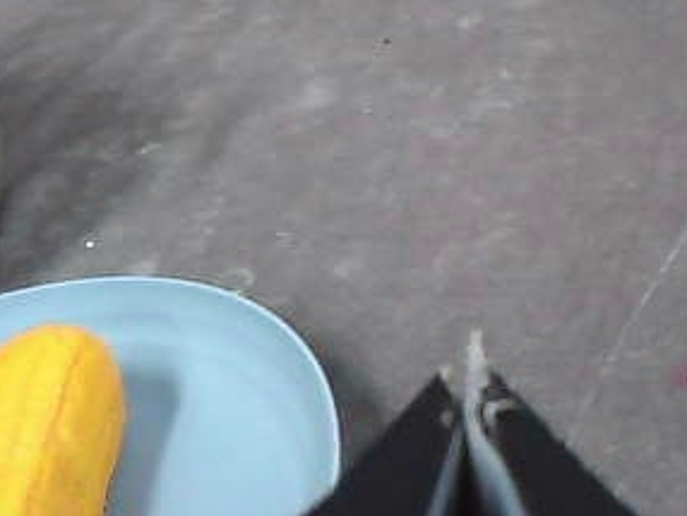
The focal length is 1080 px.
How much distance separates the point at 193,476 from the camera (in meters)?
0.307

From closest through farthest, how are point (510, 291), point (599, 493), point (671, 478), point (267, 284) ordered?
point (599, 493), point (671, 478), point (510, 291), point (267, 284)

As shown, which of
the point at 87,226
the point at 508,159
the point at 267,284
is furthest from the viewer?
the point at 87,226

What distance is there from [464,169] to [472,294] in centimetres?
7.6

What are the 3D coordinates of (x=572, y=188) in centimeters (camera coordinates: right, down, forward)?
(8.2, -2.5, 38.1)

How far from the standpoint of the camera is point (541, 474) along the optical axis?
10.0cm

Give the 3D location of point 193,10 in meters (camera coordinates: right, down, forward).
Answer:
(-0.084, -0.139, 0.614)

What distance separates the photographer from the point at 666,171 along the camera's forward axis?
1.230ft

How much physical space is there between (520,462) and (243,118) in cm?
40.1

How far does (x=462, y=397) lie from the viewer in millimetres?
123

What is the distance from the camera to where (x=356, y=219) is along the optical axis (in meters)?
0.400

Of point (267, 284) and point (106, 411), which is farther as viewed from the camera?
point (267, 284)

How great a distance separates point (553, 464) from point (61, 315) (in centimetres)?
27.9

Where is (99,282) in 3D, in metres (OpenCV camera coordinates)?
(-0.077, 0.007, 0.358)

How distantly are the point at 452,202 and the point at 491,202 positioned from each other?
0.048 feet

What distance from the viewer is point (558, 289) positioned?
33.8 cm

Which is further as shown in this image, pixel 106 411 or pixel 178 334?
pixel 178 334

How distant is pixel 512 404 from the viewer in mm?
118

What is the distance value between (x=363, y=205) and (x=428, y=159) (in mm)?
35

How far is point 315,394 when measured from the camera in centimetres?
29.7

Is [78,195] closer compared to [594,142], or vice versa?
[594,142]

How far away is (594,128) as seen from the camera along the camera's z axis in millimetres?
410

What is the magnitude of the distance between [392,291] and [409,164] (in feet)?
0.259
